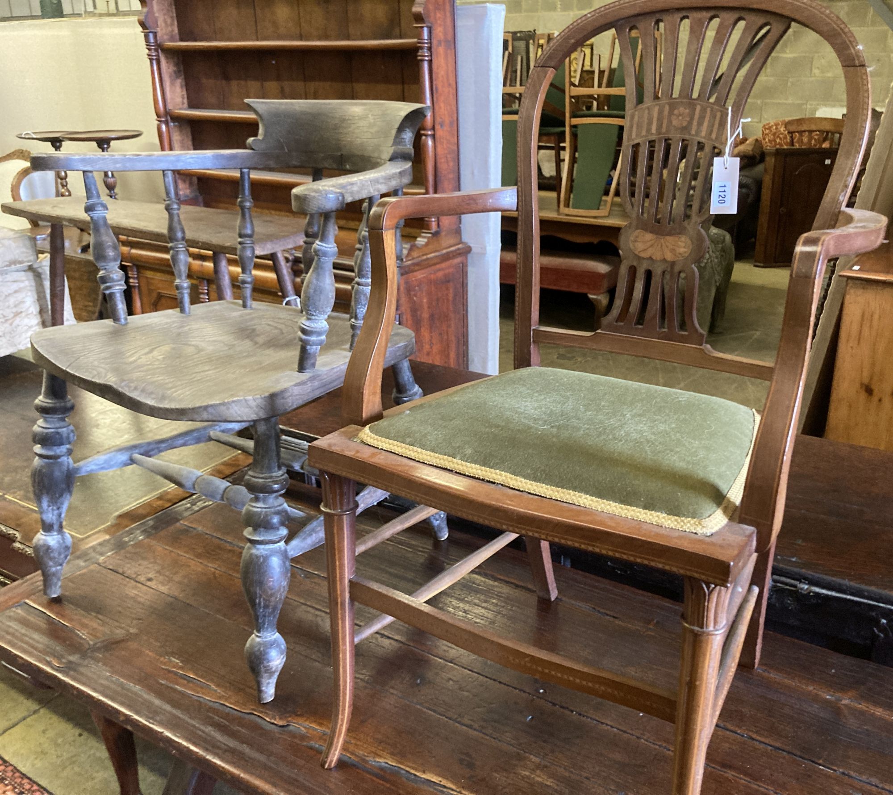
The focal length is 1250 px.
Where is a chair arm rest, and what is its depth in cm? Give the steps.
Position in the image: (794, 364)
Edge pixels: (757, 549), (845, 209)
Apparent span = sqrt((845 - 757)**2 + (549 - 209)**2) = 351 px
True span ~ 32.7 cm
Depth = focal length * true span / apparent span = 1250 * 32.7 / 351 = 116.5 cm
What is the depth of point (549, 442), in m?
1.23
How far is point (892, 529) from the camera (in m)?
1.67
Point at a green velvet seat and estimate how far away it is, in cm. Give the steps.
Position in the image: (586, 442)
Edge pixels: (363, 428), (746, 463)
Apparent span = sqrt((746 - 363)**2 + (463 - 428)**2) = 385 px
True span ~ 38.4 cm
Depth = focal length * true span / apparent span = 1250 * 38.4 / 385 = 124.7 cm
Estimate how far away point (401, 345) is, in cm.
156.3
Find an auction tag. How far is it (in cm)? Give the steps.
Position in the image: (724, 186)
Edge pixels: (722, 214), (729, 157)
Apparent span = sqrt((729 - 722)**2 + (214 - 157)**2) = 57 px
True span ~ 6.3 cm
Depth = focal length * true span / apparent span = 1250 * 6.3 / 57 = 138.2 cm
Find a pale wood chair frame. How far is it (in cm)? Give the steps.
Position in the image: (277, 323)
Edge pixels: (58, 596), (317, 100)
Apparent span = sqrt((317 - 58)**2 + (596 - 100)**2) = 560 px
True span ~ 70.4 cm
Depth = focal length * true span / apparent span = 1250 * 70.4 / 560 = 157.1 cm
